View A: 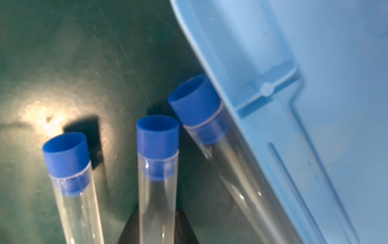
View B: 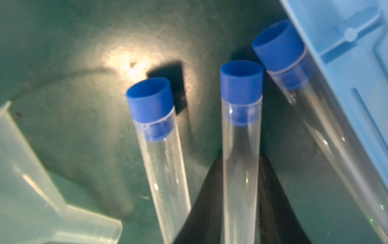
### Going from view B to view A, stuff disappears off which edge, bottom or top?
bottom

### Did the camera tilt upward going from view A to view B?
no

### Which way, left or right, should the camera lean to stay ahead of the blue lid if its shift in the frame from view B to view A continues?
left

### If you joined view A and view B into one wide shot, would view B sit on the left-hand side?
yes

